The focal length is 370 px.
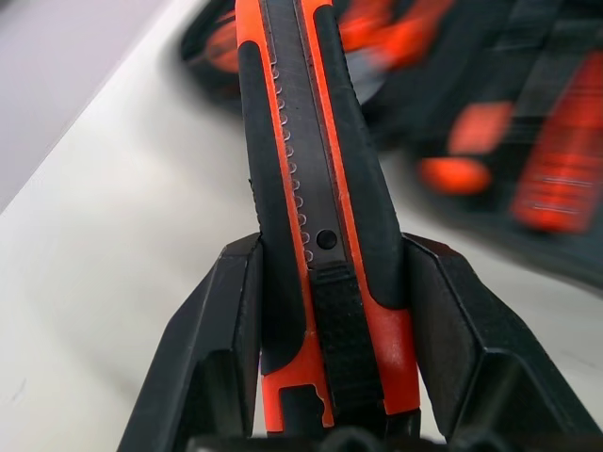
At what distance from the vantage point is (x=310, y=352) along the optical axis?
0.085 m

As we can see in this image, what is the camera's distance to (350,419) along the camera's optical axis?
0.080m

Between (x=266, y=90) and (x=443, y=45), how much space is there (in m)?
0.127

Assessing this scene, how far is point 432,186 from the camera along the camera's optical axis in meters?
0.162

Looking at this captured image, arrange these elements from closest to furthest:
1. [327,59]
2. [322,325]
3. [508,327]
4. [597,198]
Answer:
[508,327] < [322,325] < [327,59] < [597,198]

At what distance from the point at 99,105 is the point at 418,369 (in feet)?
0.755

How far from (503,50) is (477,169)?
72mm

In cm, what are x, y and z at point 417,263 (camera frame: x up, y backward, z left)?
(-0.8, -8.4, -2.6)

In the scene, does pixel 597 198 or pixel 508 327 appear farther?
pixel 597 198

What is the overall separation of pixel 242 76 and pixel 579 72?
6.63 inches

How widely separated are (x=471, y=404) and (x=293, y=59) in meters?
0.095

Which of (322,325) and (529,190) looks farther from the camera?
(529,190)

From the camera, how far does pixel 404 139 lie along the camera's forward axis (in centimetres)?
17.0

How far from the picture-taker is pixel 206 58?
200 mm

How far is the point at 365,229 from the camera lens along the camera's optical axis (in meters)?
0.090

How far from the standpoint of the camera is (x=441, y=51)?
18.5 centimetres

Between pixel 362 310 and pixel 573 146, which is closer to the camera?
pixel 362 310

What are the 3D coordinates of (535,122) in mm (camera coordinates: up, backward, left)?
(48, -168, -107)

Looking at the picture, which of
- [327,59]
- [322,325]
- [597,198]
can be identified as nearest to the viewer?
[322,325]

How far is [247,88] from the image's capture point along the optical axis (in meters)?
0.106

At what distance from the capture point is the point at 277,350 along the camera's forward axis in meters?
0.085

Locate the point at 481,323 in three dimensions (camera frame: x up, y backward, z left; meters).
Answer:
(-0.016, -0.062, -0.030)

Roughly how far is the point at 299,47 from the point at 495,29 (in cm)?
13.8
